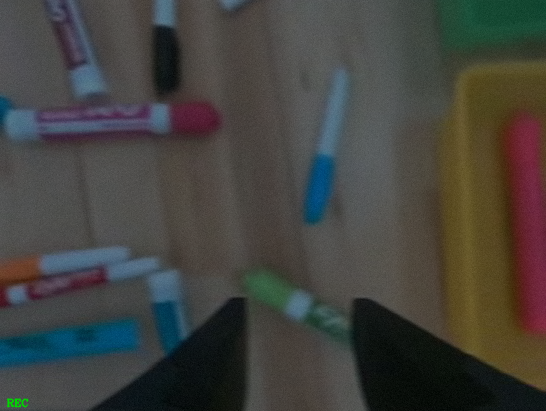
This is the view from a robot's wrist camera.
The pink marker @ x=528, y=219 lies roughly twenty centimetres from the fingertips.
